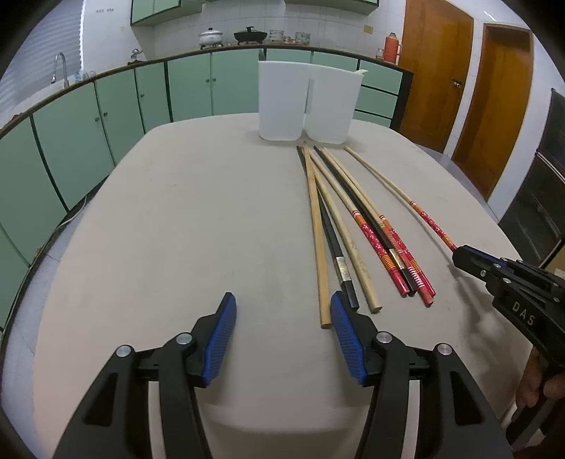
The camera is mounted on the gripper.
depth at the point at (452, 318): 120 millimeters
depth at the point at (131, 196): 196 millimeters
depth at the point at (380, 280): 144 millimeters
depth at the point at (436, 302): 131 millimeters
